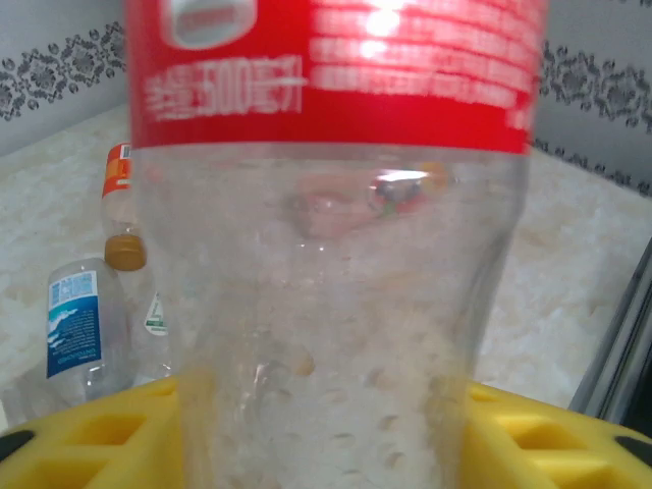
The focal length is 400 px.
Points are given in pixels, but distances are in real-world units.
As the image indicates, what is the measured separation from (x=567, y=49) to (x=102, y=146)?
649 mm

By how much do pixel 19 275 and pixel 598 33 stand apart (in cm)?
73.4

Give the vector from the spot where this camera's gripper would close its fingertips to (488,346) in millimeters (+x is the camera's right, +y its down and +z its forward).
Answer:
(155, 57, 273)

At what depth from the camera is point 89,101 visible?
0.605m

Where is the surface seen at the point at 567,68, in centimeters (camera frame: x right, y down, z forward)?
(34.0, -24.5, 54.2)

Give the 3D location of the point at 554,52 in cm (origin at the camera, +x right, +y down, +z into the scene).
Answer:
(32.2, -26.7, 54.1)

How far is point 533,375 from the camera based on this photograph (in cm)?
34.9

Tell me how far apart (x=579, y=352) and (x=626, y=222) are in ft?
0.679

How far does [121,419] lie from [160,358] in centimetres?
26.4

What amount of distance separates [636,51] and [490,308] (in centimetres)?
39.0

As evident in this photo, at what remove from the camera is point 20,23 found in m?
0.500

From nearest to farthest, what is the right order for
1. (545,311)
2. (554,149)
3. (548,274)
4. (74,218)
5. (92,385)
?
(92,385)
(545,311)
(548,274)
(74,218)
(554,149)

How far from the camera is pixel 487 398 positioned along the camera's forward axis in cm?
7.8

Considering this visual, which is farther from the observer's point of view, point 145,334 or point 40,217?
point 40,217

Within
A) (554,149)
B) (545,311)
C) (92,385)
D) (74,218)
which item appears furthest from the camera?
(554,149)

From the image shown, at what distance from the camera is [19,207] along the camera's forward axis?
1.581ft

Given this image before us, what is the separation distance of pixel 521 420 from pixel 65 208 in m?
0.541

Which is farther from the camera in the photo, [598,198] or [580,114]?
[580,114]

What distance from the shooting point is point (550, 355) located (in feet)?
1.185

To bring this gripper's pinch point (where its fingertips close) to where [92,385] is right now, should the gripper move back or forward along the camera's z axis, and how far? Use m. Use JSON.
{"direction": "forward", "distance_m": 0.204}

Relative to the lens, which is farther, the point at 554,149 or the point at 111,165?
the point at 554,149

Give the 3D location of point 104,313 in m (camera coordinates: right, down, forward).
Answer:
(-0.179, 0.054, 0.331)

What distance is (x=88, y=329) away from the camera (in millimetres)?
314

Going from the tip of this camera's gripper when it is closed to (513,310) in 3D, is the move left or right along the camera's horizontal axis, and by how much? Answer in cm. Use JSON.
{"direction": "right", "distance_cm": 19.1}

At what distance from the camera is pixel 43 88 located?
0.551 metres

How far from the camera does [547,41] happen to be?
538 mm

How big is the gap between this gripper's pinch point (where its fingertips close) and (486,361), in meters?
0.311
